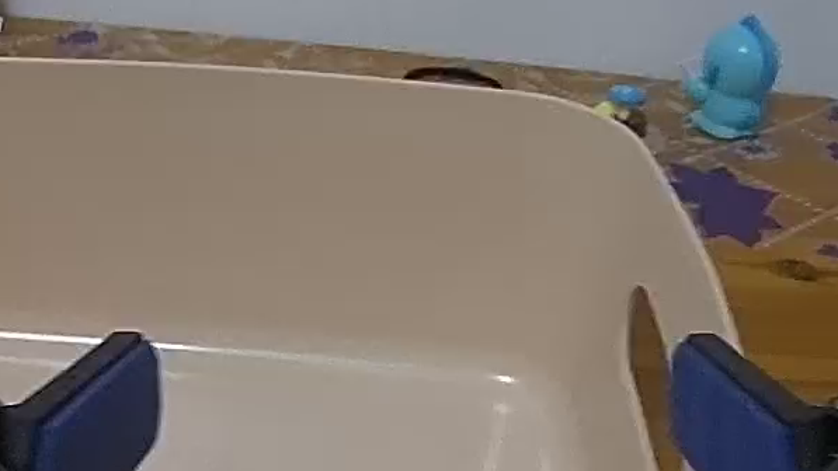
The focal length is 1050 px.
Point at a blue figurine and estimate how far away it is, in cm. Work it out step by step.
Location: (734, 77)
Edges: (713, 136), (750, 16)
Size in the image = sqrt((750 - 713)^2 + (136 - 16)^2) = 126 px
True size ≈ 7.5 cm
Distance = focal length * true size / size in the image = 1050 * 7.5 / 126 = 62.5 cm
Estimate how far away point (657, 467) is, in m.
0.278
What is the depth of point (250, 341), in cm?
39.5
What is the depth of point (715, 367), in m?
0.127
